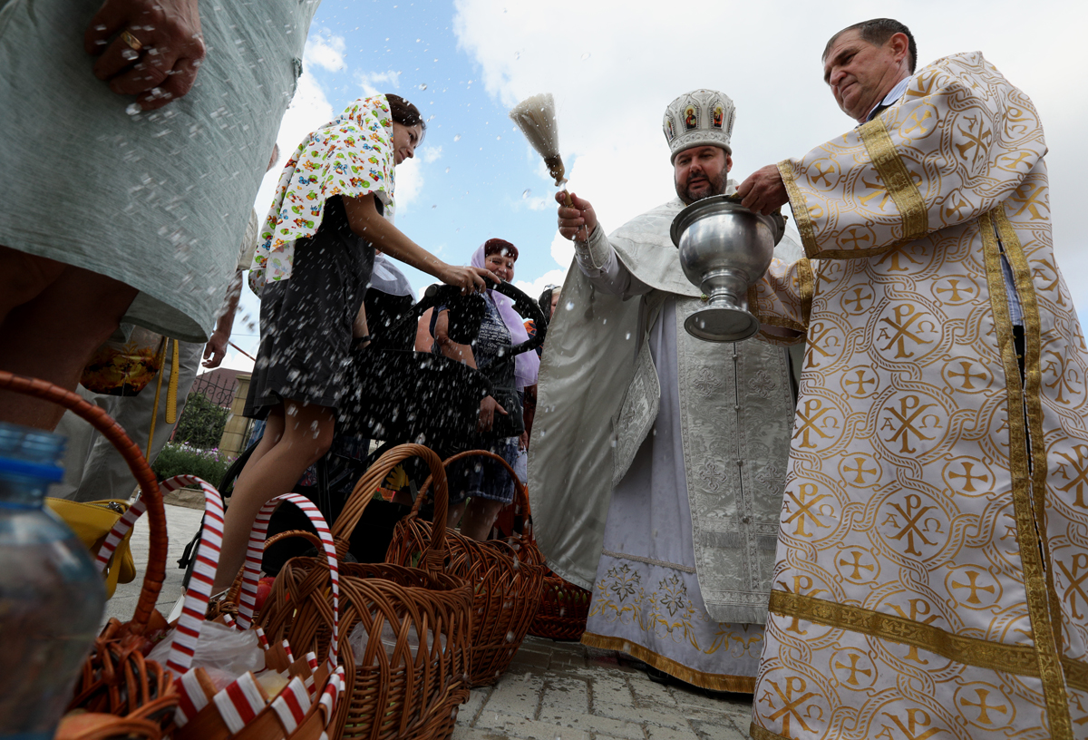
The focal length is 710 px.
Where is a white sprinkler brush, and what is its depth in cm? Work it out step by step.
Location: (542, 134)
Endpoints: (528, 98), (569, 205)
Apparent size = sqrt((569 - 528)^2 + (205 - 98)^2) = 115 px
True size: about 25.5 cm
Distance = focal length * true size / apparent size = 710 * 25.5 / 115 = 157.4 cm
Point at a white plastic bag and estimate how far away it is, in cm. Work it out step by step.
Location: (219, 649)
Endpoints: (152, 647), (263, 651)
Apparent size = sqrt((263 - 152)^2 + (651 - 647)^2) = 111 px
True size: about 13.1 cm
Distance = focal length * true size / apparent size = 710 * 13.1 / 111 = 83.8 cm
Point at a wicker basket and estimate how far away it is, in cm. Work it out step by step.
Location: (488, 578)
Endpoints: (444, 462), (516, 652)
Apparent size = sqrt((516 - 444)^2 + (652 - 462)^2) = 203 px
True size: about 45.3 cm
Distance = focal length * true size / apparent size = 710 * 45.3 / 203 = 158.4 cm
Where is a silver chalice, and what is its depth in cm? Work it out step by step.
Location: (724, 262)
Endpoints: (723, 341), (725, 195)
Apparent size = sqrt((725 - 723)^2 + (341 - 195)^2) = 146 px
True size: about 30.9 cm
Distance = focal length * true size / apparent size = 710 * 30.9 / 146 = 150.3 cm
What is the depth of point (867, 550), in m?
1.21
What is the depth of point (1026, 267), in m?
1.26
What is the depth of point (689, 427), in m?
1.96
